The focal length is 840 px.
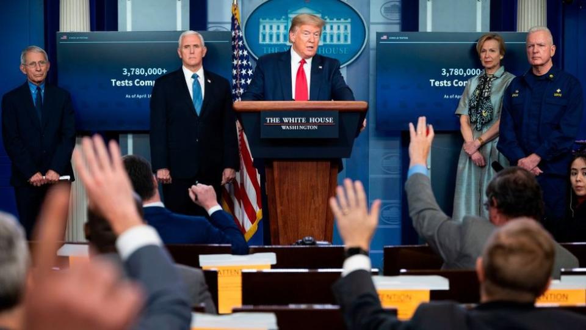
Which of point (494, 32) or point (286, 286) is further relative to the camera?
point (494, 32)

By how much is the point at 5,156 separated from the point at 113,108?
1.27m

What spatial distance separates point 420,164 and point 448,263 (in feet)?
1.26

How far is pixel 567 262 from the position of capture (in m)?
3.02

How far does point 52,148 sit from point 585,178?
389cm

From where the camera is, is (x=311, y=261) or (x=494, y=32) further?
(x=494, y=32)

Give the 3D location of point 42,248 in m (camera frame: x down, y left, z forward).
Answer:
(0.09, 0.28, 0.93)

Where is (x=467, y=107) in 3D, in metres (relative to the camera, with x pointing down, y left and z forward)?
(-0.45, -1.36, 6.57)

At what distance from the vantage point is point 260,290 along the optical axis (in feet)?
7.97

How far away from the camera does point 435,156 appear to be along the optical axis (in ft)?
23.8

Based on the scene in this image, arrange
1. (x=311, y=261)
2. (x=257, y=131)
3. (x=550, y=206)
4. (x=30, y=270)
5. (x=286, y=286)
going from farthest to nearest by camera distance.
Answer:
(x=550, y=206) → (x=257, y=131) → (x=311, y=261) → (x=286, y=286) → (x=30, y=270)

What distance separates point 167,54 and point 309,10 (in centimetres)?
145

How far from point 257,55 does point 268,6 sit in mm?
459

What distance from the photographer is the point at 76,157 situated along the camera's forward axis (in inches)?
64.8

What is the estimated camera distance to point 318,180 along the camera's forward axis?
455 cm

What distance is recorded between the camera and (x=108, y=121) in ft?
22.5

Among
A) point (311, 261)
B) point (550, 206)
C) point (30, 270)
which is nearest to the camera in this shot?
point (30, 270)

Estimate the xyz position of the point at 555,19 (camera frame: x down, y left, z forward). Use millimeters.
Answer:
(-1276, -2307, 7402)

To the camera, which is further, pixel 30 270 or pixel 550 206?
pixel 550 206

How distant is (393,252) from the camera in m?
3.22

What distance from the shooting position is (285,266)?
3230 millimetres

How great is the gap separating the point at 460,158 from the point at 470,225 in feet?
13.1

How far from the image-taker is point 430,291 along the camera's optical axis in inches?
93.3
